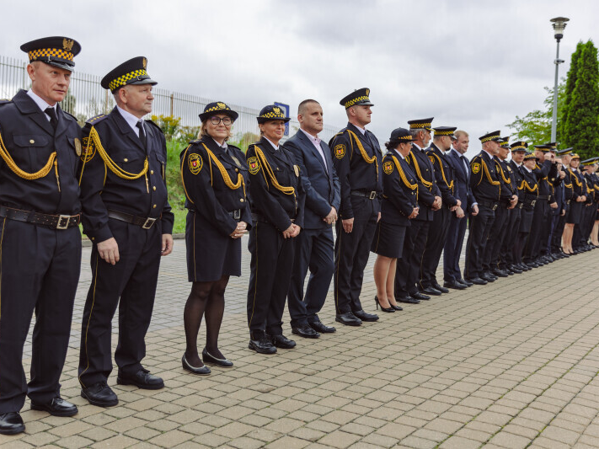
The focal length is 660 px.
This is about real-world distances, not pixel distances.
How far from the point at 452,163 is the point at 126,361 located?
21.2 feet

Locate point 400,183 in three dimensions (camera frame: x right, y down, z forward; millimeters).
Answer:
(1189, -485, 7799)

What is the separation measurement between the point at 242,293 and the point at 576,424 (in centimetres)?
514

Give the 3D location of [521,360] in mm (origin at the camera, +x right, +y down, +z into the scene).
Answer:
(1909, 1164, 5684)

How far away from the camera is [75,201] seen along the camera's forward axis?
12.9 feet

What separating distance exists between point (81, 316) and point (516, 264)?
801 centimetres

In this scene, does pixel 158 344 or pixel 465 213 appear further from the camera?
pixel 465 213

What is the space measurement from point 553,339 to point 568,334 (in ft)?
1.05

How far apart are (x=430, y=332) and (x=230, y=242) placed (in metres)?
2.59

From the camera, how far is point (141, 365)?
4.76m

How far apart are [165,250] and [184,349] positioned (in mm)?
1341

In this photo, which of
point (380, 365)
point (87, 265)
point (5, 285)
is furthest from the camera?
point (87, 265)

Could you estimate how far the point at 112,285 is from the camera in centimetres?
433

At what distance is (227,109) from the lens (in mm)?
5098

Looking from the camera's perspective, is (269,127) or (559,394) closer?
(559,394)

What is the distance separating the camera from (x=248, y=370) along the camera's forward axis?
203 inches

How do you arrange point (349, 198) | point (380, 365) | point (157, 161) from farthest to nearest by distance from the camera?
point (349, 198) > point (380, 365) > point (157, 161)

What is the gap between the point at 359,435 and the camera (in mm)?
3806

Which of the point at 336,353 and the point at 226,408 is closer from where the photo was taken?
the point at 226,408

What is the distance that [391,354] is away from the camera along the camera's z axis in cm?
576

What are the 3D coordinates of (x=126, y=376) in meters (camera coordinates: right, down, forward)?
(-1.20, 1.05, 4.63)

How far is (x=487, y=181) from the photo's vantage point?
10.3m

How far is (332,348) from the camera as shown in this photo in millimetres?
5955
